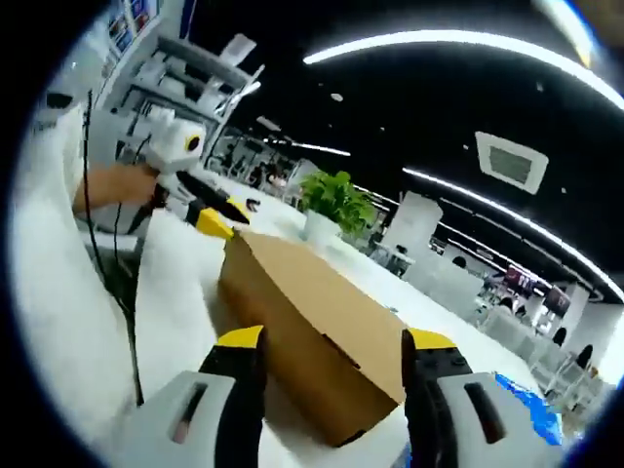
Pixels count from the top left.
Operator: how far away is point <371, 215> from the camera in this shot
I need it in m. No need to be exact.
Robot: The z-distance from the camera to point <371, 215> is 0.88 meters.
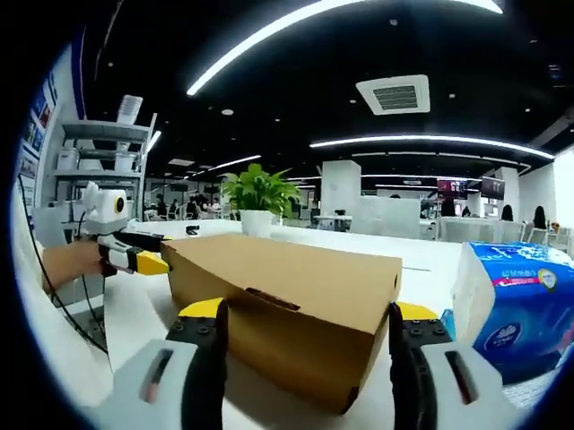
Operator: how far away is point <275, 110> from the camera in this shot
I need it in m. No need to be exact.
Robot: The z-distance from the camera to point <275, 110> is 2.95 meters.
